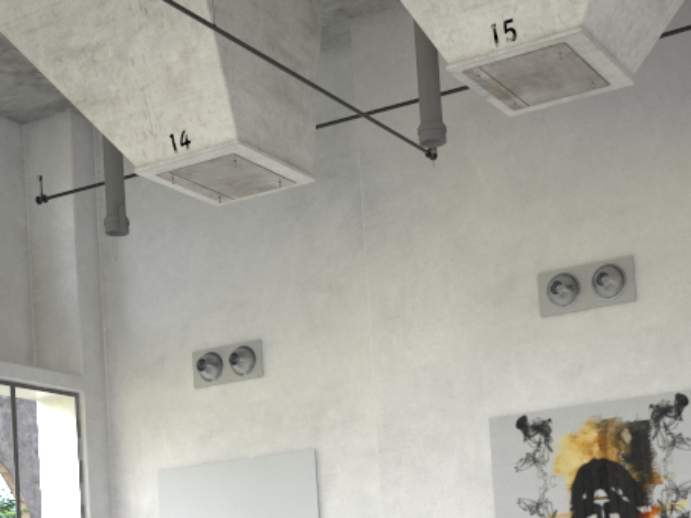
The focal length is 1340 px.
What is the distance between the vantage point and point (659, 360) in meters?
13.2

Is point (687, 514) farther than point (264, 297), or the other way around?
point (264, 297)

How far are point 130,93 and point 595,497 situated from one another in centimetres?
585

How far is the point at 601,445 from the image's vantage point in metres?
13.3

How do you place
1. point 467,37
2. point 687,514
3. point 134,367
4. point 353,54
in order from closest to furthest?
1. point 467,37
2. point 687,514
3. point 353,54
4. point 134,367

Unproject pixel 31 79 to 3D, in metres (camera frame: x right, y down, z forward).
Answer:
(-3.78, -2.08, 17.06)

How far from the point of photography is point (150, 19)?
1186 cm

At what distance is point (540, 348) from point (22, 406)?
35488 millimetres

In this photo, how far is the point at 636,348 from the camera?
13.4m

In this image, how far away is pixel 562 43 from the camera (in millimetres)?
10351

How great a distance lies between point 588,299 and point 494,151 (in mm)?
1981

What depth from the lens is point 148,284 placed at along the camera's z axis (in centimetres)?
1740

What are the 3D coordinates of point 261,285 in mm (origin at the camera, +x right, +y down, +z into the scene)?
(-1010, 335, 16466)

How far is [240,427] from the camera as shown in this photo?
1623 cm

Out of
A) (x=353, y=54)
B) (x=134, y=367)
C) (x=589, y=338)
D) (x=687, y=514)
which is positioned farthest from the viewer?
(x=134, y=367)

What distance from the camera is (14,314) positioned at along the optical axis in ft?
57.2

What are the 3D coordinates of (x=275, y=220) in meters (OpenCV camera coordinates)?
(-0.84, -0.44, 16.55)

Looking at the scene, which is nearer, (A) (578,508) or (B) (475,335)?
(A) (578,508)

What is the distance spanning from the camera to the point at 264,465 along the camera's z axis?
1589cm

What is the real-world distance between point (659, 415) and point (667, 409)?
95 mm

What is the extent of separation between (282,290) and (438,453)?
3148 millimetres

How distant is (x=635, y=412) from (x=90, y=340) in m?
7.41

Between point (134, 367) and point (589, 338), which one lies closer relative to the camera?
point (589, 338)
